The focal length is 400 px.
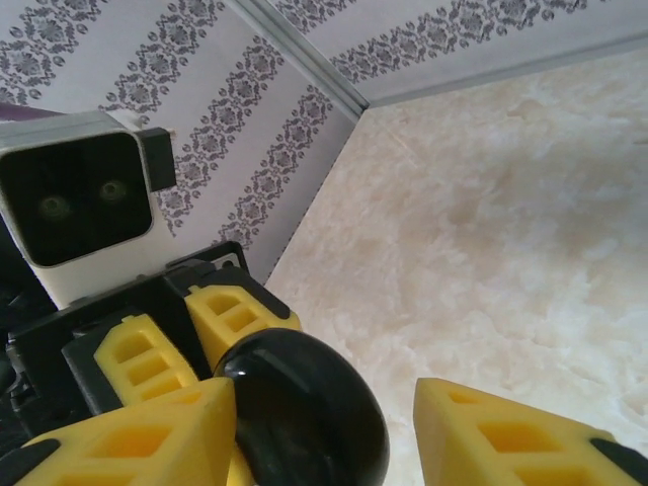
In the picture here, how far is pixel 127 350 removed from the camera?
0.403 feet

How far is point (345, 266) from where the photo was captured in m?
0.574

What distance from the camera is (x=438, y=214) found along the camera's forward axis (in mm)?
485

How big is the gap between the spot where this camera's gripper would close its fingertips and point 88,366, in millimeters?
72

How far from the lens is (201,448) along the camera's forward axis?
0.231 feet

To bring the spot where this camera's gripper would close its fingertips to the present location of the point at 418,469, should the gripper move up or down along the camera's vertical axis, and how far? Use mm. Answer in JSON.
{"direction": "down", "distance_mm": 159}

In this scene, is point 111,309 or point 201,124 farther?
point 201,124

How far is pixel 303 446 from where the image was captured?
0.085 metres

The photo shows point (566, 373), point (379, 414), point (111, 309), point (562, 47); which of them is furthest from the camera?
point (562, 47)

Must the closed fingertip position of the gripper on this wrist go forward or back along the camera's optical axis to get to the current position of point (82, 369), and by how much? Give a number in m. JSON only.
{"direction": "forward", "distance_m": 0.020}

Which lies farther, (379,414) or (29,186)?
(29,186)

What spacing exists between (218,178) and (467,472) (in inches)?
28.42

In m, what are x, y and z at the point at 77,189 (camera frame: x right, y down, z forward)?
(-0.080, -0.019, 0.128)

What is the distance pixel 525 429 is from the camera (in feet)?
0.229

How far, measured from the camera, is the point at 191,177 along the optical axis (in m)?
0.707

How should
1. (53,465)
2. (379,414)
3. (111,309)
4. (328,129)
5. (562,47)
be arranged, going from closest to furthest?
1. (53,465)
2. (379,414)
3. (111,309)
4. (562,47)
5. (328,129)

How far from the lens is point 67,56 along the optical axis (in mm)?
587

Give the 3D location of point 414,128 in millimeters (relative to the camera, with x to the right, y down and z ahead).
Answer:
(141, -186, 619)

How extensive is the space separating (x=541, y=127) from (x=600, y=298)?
0.214 m

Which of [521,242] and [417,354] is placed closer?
[521,242]

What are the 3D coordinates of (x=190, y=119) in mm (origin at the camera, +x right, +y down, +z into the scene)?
(-232, -221, 690)

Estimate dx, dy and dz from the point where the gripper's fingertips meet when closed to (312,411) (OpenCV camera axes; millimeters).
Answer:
(-3, -1, -11)

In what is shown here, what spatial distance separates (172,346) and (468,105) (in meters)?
0.540

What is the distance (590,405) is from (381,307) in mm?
239

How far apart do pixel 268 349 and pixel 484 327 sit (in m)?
0.325

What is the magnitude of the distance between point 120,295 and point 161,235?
33mm

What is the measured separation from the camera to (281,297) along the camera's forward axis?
66.7cm
